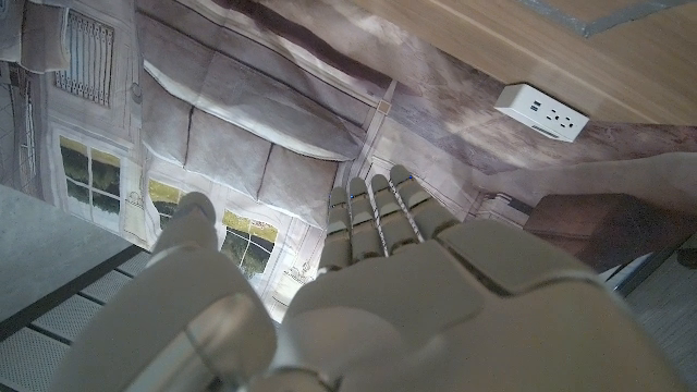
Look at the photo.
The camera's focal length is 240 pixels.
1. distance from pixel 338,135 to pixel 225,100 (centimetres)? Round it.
26
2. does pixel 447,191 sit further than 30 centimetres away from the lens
yes
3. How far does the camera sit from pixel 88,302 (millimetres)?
1241
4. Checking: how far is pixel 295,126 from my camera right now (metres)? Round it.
0.55
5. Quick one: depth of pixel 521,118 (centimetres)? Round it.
47
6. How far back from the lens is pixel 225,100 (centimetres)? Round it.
53
